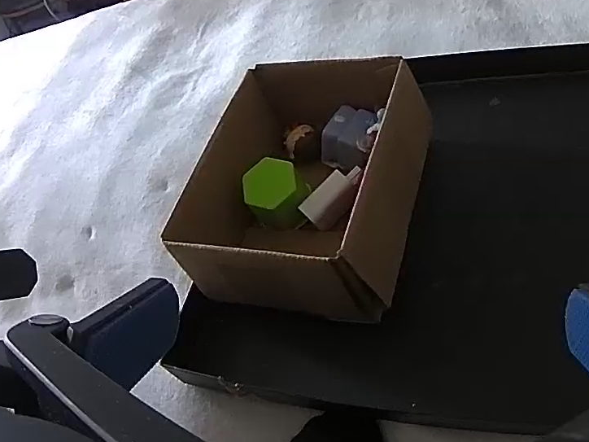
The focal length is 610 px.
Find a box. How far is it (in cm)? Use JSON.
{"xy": [342, 273], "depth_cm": 37.3}
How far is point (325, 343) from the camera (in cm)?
42.1
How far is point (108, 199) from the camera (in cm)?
63.1
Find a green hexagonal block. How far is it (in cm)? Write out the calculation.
Pixel: (273, 189)
Endpoints: (254, 165), (301, 224)
Apparent size = √((301 - 254)² + (224 - 165)²) = 75 px
Real size ≈ 6.1 cm
Depth = focal length × real size / apparent size = 610 × 6.1 / 75 = 49.6 cm
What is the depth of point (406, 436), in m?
0.358
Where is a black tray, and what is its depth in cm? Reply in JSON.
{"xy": [567, 164], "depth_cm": 46.9}
